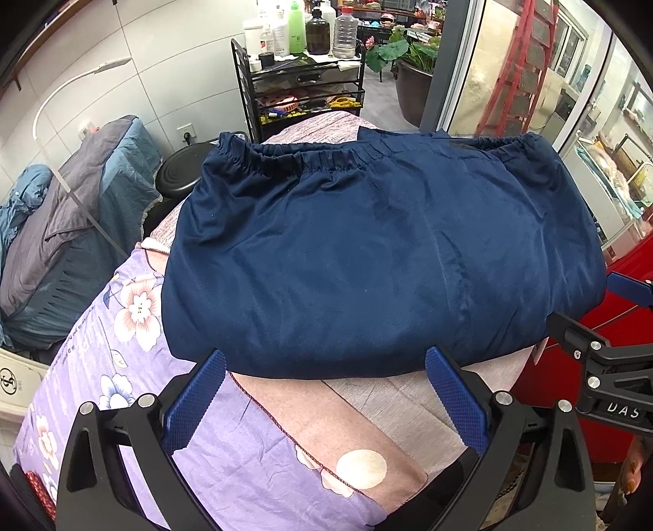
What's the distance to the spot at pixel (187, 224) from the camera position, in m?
0.214
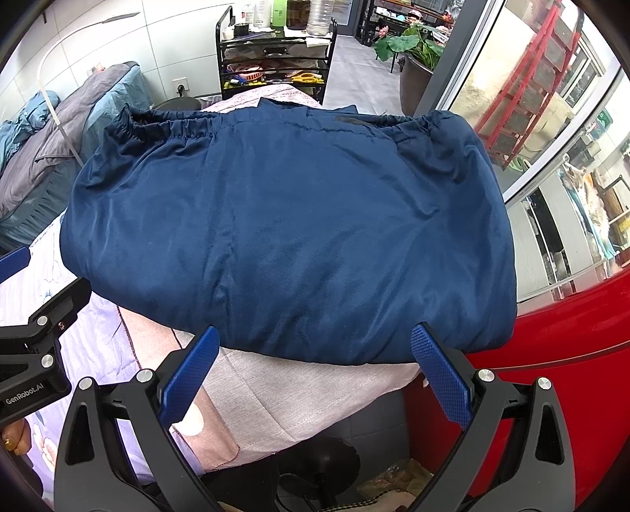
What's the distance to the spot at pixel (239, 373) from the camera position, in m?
0.286
